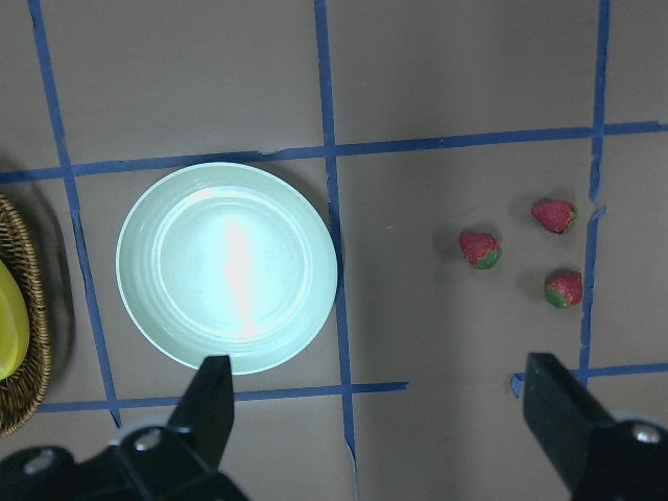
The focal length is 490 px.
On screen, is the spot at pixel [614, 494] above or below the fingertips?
below
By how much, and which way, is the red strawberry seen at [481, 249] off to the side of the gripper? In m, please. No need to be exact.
right 0.11
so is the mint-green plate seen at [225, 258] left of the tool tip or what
yes
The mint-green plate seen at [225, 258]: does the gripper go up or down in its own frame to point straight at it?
down
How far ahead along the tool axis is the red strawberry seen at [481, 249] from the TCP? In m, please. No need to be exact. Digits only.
0.28
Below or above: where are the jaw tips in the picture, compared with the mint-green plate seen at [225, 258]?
below
